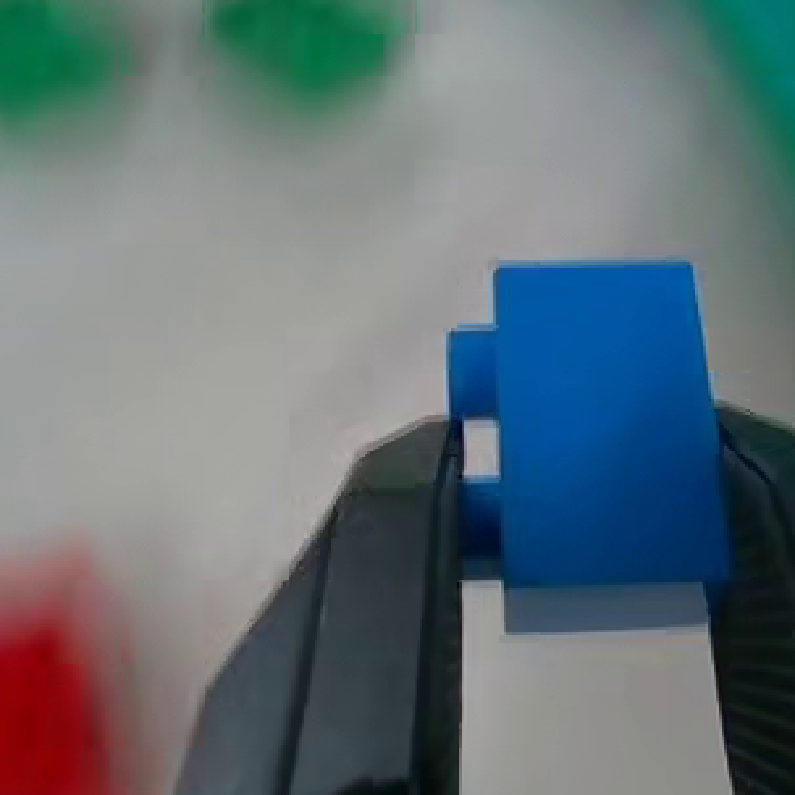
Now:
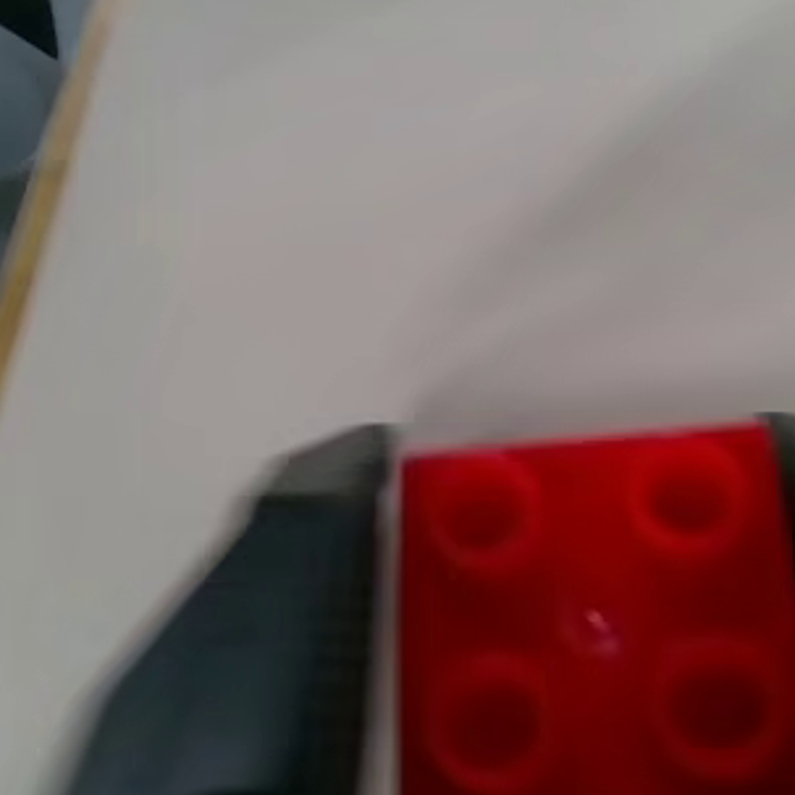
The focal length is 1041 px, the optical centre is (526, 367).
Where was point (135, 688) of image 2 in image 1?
on the gripper
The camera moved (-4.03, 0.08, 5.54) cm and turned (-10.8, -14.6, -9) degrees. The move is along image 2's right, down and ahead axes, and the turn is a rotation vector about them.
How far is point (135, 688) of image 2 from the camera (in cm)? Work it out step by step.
Match in image 1: it moves with the camera, so can't triangulate
Depth by eye ≈ 6.4 cm
